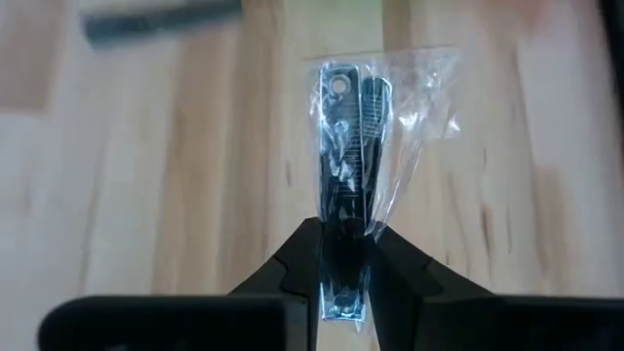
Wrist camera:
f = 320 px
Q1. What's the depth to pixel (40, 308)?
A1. 20.7 centimeters

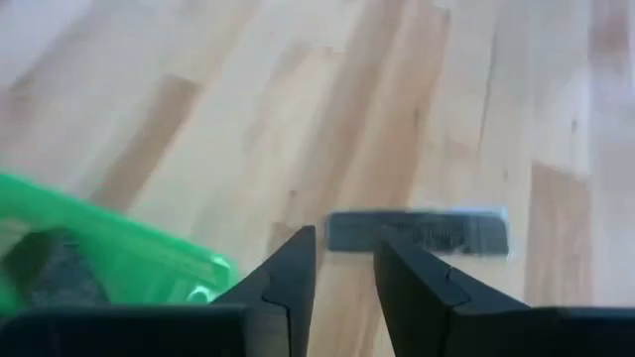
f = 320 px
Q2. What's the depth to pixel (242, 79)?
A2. 26.9 centimeters

